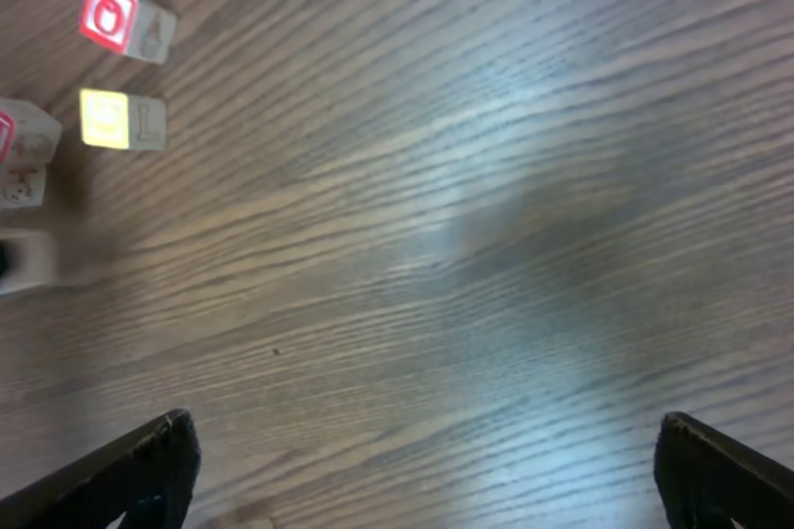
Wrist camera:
> Would the gripper still be short of the yellow block at (106,115) after advancing 300 millimeters in the direction it points?
Options: Yes | No
No
> If the end effector should aim straight at the yellow block at (106,115), what in-plane move is needed?
Options: left by 176 millimeters, up by 37 millimeters | right by 176 millimeters, down by 37 millimeters | left by 176 millimeters, down by 37 millimeters | right by 176 millimeters, up by 37 millimeters
left by 176 millimeters, up by 37 millimeters
